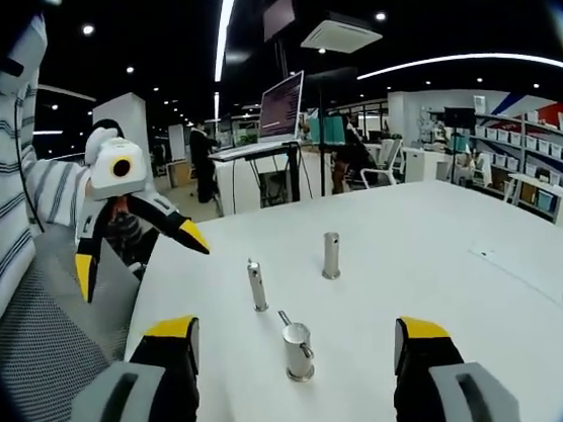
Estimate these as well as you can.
[request] Estimate the camera's range to the spot at pixel (x=456, y=139). (Unit: mm) Roughly is fine. Digits only.
[reply] 2568
[request] Is the camera closer to the spot at pixel (x=182, y=154) than to the spot at pixel (x=130, y=365)?
[reply] No
[request] Let me know the depth of the spot at pixel (x=136, y=187). (Unit: mm) Roughly is fine. Digits only.
[reply] 222
[request] How far does the spot at pixel (x=441, y=171) sit from the spot at pixel (x=227, y=344) in mm? Roughly is fine. Digits only.
[reply] 3884
[request] Does the gap between the lens and the spot at pixel (x=368, y=388) exceed 60 mm?
[reply] Yes
[request] the spot at pixel (x=227, y=344) further than 79 mm from cam
[reply] Yes
[request] Give me the depth of the spot at pixel (x=441, y=171). (Unit: mm) Roughly is fine. Digits only.
[reply] 2821
